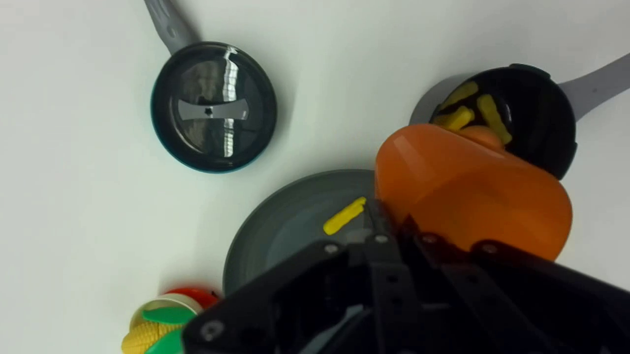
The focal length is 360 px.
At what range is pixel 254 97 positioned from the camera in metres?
0.324

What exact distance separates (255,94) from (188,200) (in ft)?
0.454

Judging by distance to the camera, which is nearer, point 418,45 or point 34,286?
point 418,45

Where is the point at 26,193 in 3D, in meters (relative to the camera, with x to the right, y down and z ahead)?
(-0.301, 0.015, 0.377)

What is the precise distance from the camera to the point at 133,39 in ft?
1.119

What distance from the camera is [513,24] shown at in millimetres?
331

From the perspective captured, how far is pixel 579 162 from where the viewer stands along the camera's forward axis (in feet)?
1.195

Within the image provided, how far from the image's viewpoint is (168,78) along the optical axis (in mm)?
323

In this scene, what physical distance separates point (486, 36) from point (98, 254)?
0.453 meters

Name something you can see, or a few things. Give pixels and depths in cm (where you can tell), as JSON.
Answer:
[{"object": "pot", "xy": [541, 118], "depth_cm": 28.7}, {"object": "small lidded teal pan", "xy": [214, 108], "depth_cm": 32.5}, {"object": "orange cup", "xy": [472, 192]}]

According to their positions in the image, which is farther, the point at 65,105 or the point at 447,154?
the point at 65,105

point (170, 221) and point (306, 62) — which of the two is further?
point (170, 221)

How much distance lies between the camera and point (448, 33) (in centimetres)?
33.5

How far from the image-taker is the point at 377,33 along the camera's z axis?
336mm

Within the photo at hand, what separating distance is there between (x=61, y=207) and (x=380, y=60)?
14.20 inches

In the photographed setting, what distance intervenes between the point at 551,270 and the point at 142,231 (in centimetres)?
37.9

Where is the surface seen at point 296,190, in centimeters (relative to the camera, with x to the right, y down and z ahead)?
(-1.9, 1.1, 35.7)

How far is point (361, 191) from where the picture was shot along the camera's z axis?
1.190 ft
